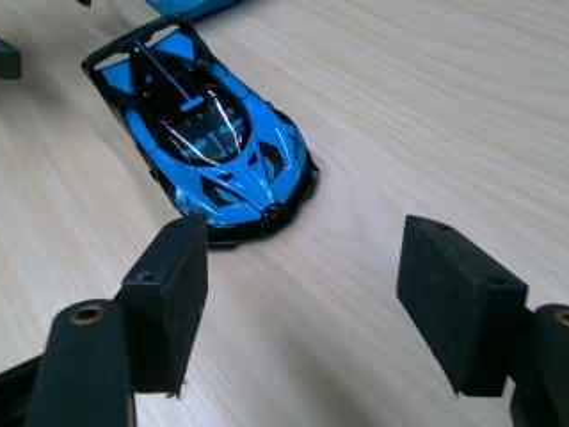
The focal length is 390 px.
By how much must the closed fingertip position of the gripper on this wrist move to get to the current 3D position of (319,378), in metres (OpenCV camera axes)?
(0.009, 0.053, 0.027)

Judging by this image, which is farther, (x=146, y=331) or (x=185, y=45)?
(x=185, y=45)

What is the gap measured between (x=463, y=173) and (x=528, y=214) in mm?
31

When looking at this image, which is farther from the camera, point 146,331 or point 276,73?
point 276,73

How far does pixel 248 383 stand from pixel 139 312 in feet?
0.29

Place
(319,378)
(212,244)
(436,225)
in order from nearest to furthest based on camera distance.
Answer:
(436,225)
(319,378)
(212,244)

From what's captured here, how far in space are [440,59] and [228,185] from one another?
14.8 cm

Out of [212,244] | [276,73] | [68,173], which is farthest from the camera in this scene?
[276,73]

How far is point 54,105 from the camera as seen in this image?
0.813ft

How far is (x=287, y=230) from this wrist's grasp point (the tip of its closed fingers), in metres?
0.06

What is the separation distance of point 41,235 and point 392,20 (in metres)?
0.24

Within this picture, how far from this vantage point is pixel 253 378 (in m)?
0.14

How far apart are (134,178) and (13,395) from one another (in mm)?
156

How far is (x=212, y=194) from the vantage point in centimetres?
16.9

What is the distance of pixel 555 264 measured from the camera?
153 millimetres

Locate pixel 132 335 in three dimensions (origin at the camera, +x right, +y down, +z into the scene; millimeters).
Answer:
(-27, 22, 68)

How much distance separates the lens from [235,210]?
167mm

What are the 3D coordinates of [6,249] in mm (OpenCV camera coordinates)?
(-141, 18, 188)

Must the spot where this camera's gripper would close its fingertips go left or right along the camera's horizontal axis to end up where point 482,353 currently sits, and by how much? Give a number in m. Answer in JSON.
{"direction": "right", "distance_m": 0.032}

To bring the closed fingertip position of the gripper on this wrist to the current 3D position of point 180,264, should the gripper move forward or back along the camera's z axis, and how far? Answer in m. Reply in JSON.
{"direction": "back", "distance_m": 0.037}

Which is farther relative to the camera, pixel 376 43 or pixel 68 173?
pixel 376 43

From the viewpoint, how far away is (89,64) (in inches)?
8.43

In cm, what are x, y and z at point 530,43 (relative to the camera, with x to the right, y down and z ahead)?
(13.9, -9.6, 22.4)

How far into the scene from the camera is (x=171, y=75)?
0.20 meters

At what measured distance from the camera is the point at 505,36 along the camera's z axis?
230 millimetres

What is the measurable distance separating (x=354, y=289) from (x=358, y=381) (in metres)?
0.04

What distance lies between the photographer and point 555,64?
212 millimetres
